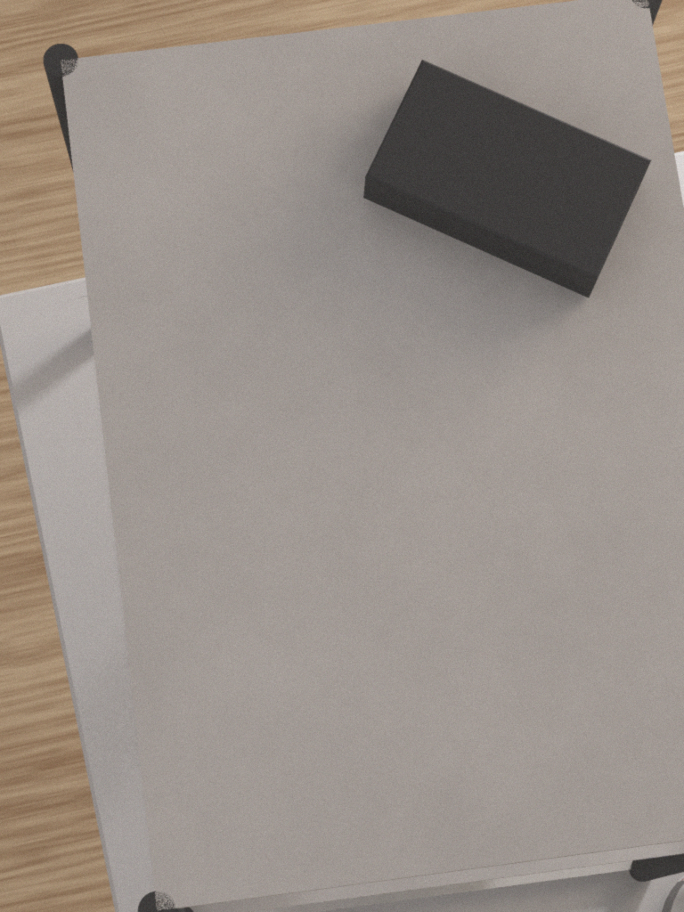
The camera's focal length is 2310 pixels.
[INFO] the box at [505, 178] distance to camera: 29.8 inches
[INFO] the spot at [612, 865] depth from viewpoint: 41.0 inches
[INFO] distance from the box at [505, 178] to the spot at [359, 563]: 5.3 inches
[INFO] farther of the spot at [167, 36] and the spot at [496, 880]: the spot at [167, 36]
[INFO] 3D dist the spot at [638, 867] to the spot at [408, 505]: 13.0 inches
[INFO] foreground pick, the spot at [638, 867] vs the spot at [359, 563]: the spot at [359, 563]
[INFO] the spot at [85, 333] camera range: 43.2 inches
